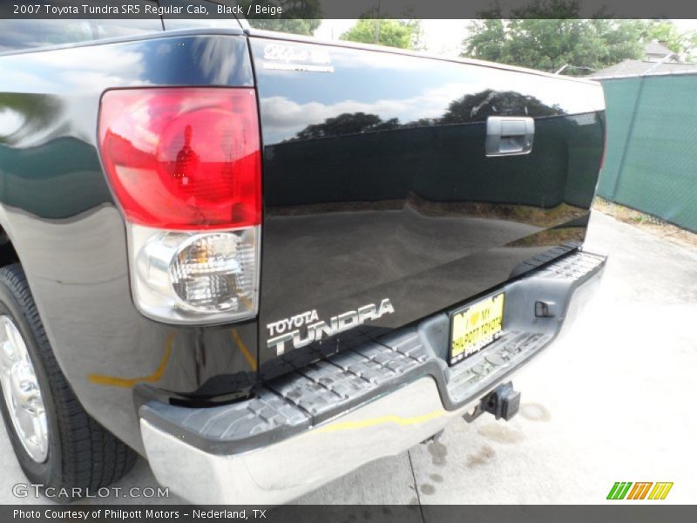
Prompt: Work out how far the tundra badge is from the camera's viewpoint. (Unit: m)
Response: ~1.67 m

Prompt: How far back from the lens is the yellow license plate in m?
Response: ~2.09 m

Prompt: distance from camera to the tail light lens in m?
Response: ~1.43 m

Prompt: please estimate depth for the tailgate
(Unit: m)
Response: ~1.75 m

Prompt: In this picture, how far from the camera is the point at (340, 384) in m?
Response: ~1.64 m

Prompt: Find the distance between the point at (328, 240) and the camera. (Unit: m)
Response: ~1.63 m

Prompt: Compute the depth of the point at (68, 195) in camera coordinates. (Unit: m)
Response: ~1.57 m

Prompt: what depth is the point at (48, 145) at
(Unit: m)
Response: ~1.61 m

